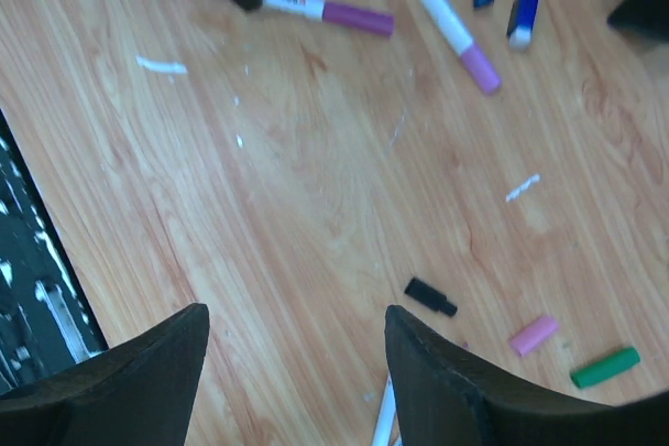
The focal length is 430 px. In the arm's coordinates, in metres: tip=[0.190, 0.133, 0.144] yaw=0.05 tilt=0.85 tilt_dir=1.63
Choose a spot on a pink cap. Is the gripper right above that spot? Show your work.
Pink cap: at (476, 63)
Spot straight below the gripper: (304, 287)
Error right in the picture ≈ 0.108 m
Error up in the picture ≈ 0.142 m
Picture right, in the arm's axes = (cos(yaw), sin(yaw)) = (cos(0.05), sin(0.05)) = (0.999, 0.050)
Picture up, in the arm's axes = (-sin(yaw), cos(yaw)) = (-0.050, 0.999)
Move = error right · picture right + error up · picture up = 0.108 · (0.999, 0.050) + 0.142 · (-0.050, 0.999) = (0.101, 0.147) m
Goal = tip + move = (0.190, 0.133) + (0.101, 0.147) = (0.291, 0.280) m
Distance to move = √(0.101² + 0.147²) = 0.178 m
Lined up (within 0.02 m)? 0.178 ≥ 0.02, so no
